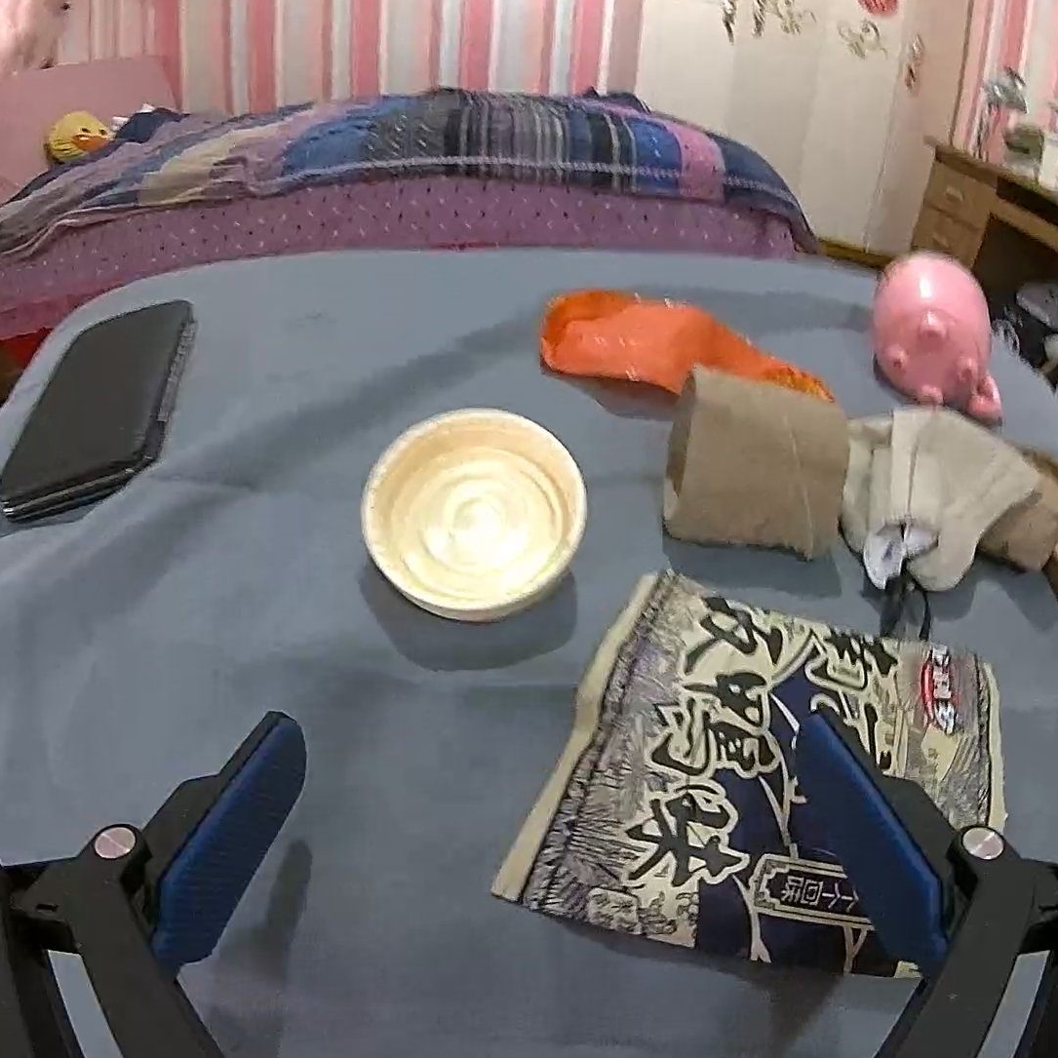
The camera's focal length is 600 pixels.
### What is the depth value of the beige cloth?
[a] 176mm [b] 305mm
a

### What is the depth value of the flat printed snack wrapper?
[a] 119mm [b] 65mm
a

### What is the depth value of the black phone?
[a] 64mm [b] 204mm [c] 114mm [d] 36mm
b

### What is the depth value of the brown cardboard tube?
[a] 92mm [b] 175mm [c] 333mm [d] 635mm
b

### What is the depth value of the orange bag?
[a] 254mm [b] 90mm [c] 152mm [d] 54mm
a

### What is the depth value of the cream lid?
[a] 168mm [b] 49mm [c] 90mm [d] 311mm
a

### Compute the norm of the vector from the black phone at (99, 406) to the brown cardboard tube at (752, 460).
[a] 127mm [b] 182mm [c] 261mm
c

### Would the cream lid make it through a 27mm-wide passage?
[a] No [b] Yes
a

